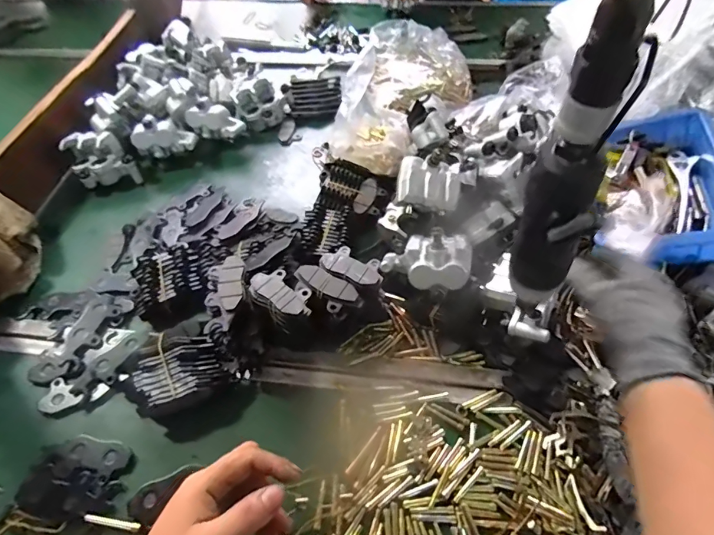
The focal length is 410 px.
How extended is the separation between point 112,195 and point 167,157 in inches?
4.19

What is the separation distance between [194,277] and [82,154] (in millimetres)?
319

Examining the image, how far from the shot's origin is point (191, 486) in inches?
10.91

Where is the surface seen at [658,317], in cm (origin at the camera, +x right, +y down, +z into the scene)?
(24.6, 4.1, 33.5)

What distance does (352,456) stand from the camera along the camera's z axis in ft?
1.34

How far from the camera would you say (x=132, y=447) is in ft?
1.38

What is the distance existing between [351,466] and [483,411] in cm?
15.0

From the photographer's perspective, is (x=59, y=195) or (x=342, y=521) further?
(x=59, y=195)

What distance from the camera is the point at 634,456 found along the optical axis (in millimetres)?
301

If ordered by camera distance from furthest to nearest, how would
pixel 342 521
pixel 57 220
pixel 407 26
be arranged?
pixel 407 26 → pixel 57 220 → pixel 342 521

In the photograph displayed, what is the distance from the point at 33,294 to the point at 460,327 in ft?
1.83

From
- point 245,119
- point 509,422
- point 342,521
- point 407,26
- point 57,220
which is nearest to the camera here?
point 342,521

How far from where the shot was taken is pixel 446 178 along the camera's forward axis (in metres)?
0.49

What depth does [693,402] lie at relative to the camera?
0.28 meters

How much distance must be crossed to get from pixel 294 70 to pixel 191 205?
1.352 ft

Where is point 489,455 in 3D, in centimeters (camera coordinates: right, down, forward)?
(13.3, 18.9, 41.0)

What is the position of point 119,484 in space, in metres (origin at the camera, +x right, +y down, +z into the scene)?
(-0.237, 0.216, 0.402)

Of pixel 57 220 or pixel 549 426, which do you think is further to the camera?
pixel 57 220

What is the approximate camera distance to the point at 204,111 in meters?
0.66

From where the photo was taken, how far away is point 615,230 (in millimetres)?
463

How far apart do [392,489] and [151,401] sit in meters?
0.26

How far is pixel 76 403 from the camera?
17.58 inches

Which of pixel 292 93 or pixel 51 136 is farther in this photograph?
pixel 292 93
